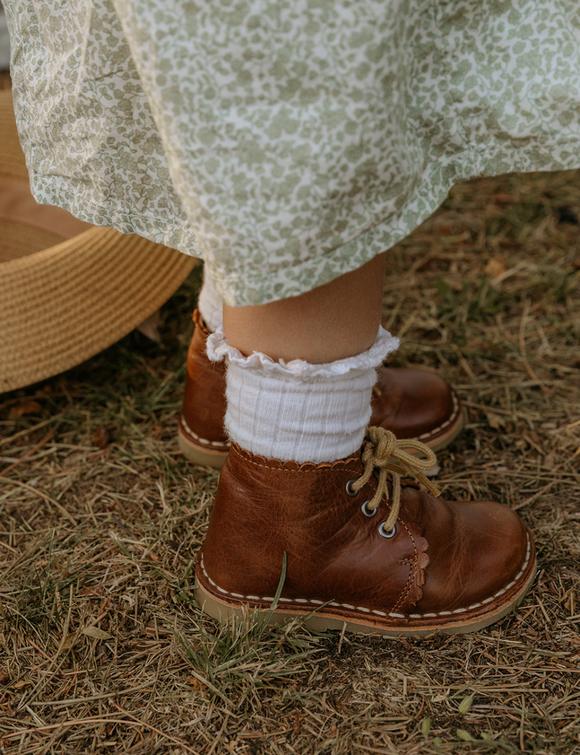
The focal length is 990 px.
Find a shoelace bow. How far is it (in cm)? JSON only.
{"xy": [394, 464], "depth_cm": 51.3}
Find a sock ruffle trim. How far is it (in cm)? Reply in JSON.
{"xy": [301, 365], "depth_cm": 43.9}
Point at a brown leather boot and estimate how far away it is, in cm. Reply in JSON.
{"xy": [358, 546], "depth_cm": 49.3}
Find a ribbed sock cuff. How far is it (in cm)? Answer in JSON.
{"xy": [299, 401], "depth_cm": 45.0}
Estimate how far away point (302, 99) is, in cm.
37.6
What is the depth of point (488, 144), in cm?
41.3
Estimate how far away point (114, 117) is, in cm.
42.8
